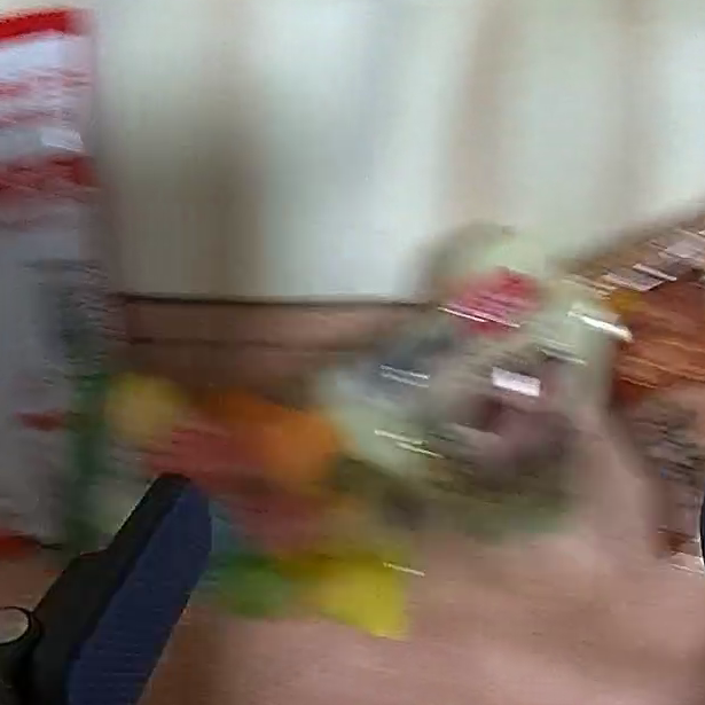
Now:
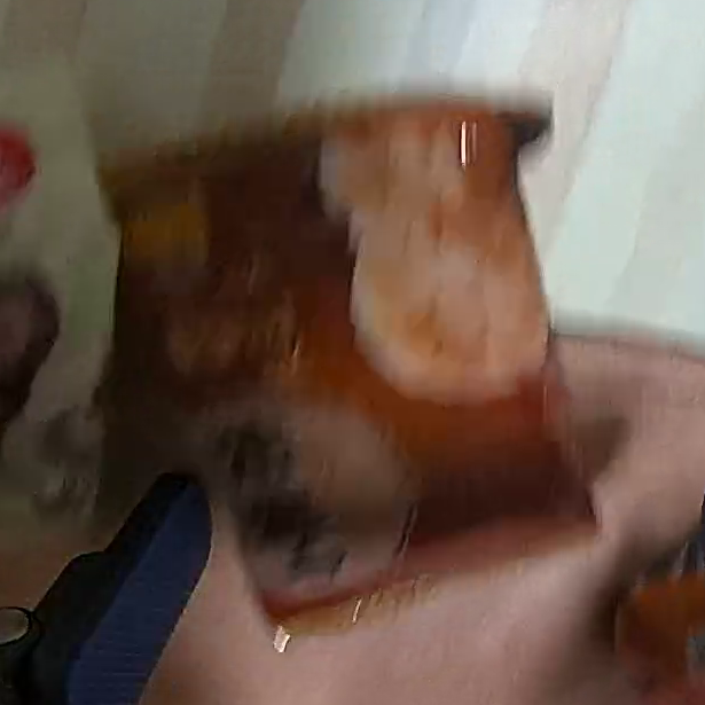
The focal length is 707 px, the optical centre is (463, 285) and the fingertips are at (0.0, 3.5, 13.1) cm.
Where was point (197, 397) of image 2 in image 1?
[628, 402]
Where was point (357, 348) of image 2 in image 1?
out of view
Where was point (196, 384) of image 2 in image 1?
[634, 393]
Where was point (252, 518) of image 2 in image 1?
[672, 477]
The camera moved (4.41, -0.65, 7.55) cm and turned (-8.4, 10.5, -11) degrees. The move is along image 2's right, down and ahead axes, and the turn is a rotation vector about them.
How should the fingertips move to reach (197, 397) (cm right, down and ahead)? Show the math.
Same point in image 1: (628, 402)
Lens distortion: noticeable, but triangulation still works here
Corrected for the turn = (628, 402) rotated by (8.4, -10.5, 11) degrees = (480, 312)
Parallax in x = 480 - 197 = 283 px
Pixels from centre = 480 - 463 = 17 px
Depth = (focal length * move right - pixels from centre * move ahead) / parallax = (707 * 4.41 - 17 * 7.55) / 283 = (3117.87 - 128.35) / 283 = 2989.52 / 283 = 10.6 cm
Right of the camera: about -4.2 cm
Down from the camera: about 1.8 cm
From the fingertips = (right, down, depth) - fingertips = (-4.2, 1.8, 10.6) - (0.0, 3.5, 13.1) = (-4.2, -1.7, -2.5) cm
Would closing now pinch that exact spot? no
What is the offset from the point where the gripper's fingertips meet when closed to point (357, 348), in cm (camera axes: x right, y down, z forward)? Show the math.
Same point in image 1: out of view, so can't triangulate
Depth: about 11.2 cm
Right of the camera = (x - centre x) * depth / focal length = (357 - 463) * 11.2 / 707 = -1.7 cm
Down from the camera = (y - centre y) * depth / focal length = (348 - 285) * 11.2 / 707 = 1.0 cm
From the fingertips = (right, down, depth) - fingertips = (-1.7, 1.0, 11.2) - (0.0, 3.5, 13.1) = (-1.7, -2.5, -1.9) cm
Would closing now pinch that exact spot? no
